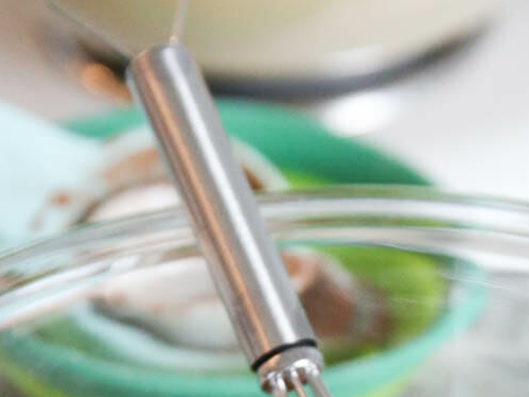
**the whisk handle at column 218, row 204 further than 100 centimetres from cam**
No

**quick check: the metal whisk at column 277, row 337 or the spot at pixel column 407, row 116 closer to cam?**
The metal whisk at column 277, row 337

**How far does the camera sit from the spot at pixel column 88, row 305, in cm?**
49.9 centimetres

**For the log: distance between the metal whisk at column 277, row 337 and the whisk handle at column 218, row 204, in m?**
0.028 metres

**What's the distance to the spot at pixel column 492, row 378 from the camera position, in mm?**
525 millimetres

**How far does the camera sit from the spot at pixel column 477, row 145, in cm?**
62.6 centimetres

